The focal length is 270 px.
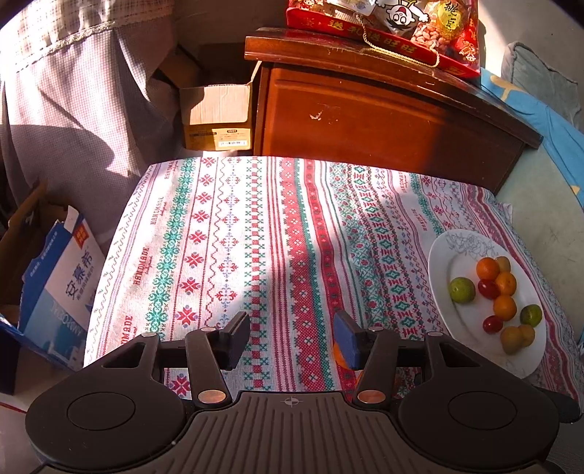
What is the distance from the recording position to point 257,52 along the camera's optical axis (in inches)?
9.35

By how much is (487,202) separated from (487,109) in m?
0.183

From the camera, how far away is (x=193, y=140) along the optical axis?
1.512 ft

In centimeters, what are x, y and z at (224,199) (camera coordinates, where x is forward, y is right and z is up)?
(29.2, -7.6, 5.8)

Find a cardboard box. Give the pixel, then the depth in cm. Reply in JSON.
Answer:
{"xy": [218, 116], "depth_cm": 41.6}

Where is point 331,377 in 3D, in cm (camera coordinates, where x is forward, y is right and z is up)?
(19.0, 2.9, -9.5)

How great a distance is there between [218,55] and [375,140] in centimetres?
51.1

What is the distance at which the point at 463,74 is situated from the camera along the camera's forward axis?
1.321ft

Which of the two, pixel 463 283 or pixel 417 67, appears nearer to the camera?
pixel 463 283

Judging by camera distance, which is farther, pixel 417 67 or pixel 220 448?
pixel 417 67

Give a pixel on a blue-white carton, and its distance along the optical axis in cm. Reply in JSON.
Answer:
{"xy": [61, 280], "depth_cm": 31.3}

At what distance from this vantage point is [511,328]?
208mm

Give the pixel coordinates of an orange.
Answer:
(339, 356)

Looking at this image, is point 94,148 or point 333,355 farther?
point 94,148

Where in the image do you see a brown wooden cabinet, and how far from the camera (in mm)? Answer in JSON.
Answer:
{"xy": [383, 116], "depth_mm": 311}

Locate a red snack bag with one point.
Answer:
(383, 18)

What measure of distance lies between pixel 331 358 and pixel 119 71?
1.489 ft

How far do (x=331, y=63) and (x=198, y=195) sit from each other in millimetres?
211

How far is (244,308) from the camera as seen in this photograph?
0.210 m

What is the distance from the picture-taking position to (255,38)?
0.224 metres

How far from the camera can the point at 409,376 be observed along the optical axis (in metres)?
0.194

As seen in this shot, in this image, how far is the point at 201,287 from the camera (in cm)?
22.0

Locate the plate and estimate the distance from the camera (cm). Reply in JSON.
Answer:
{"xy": [443, 263], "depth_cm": 26.9}
